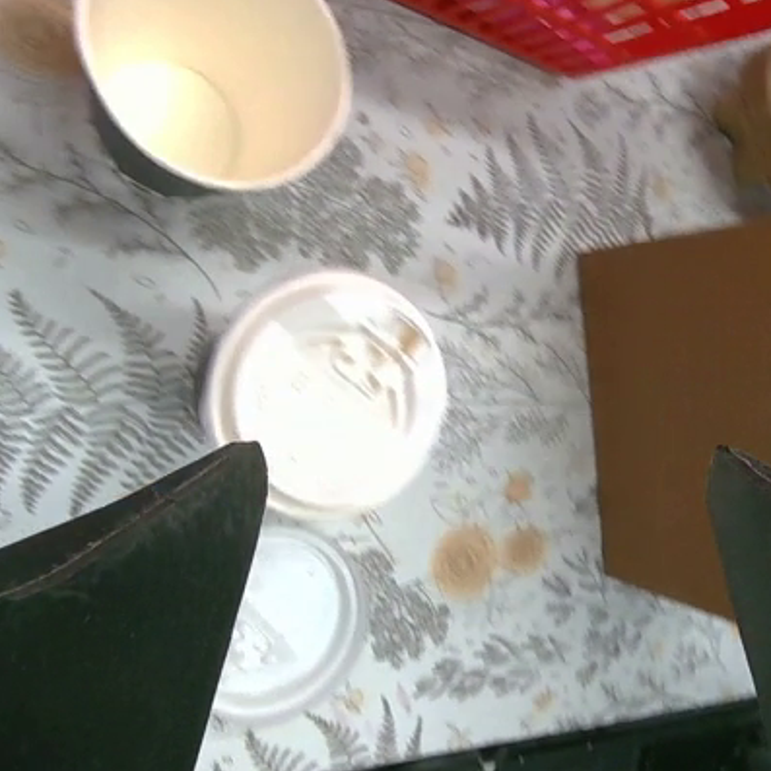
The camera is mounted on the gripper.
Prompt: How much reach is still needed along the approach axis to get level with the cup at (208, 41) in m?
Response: Close to 0.225 m.

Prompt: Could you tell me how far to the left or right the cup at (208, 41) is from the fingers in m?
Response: From here, 0.119 m to the left.

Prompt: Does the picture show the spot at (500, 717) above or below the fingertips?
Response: In the picture, the spot at (500, 717) is below the fingertips.

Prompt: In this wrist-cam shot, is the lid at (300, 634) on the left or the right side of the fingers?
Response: The answer is left.

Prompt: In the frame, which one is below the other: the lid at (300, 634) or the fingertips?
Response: In the frame, the lid at (300, 634) is below the fingertips.

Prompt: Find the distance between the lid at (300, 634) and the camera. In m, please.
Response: Close to 0.373 m.

